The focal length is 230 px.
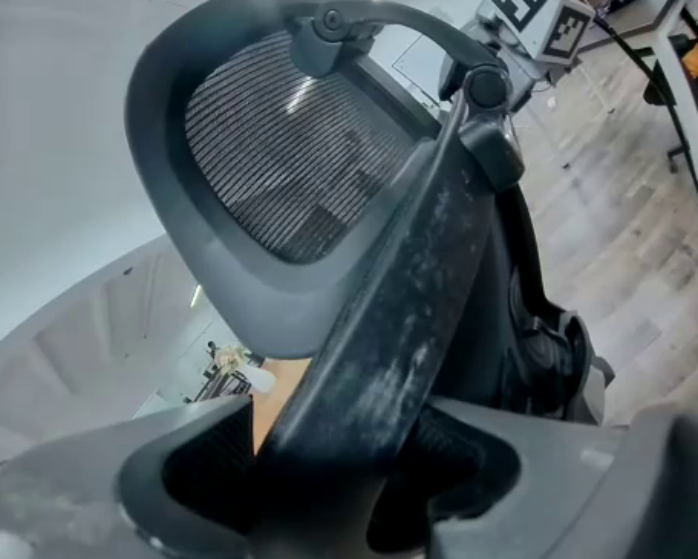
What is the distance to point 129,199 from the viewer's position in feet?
5.334

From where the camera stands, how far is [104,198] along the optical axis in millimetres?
1417

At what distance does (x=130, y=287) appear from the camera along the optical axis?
10.738 feet

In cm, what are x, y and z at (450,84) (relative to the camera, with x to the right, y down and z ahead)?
(14.0, -24.9, 23.9)

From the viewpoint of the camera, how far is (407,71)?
2.758 m

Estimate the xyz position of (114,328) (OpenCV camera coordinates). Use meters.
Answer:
(-4.777, 1.056, 3.265)

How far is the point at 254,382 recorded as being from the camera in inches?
36.63

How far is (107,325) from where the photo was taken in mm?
3056

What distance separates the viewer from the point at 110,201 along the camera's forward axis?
4.765 feet

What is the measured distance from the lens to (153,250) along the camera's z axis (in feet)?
5.425

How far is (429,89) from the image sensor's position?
283.2cm
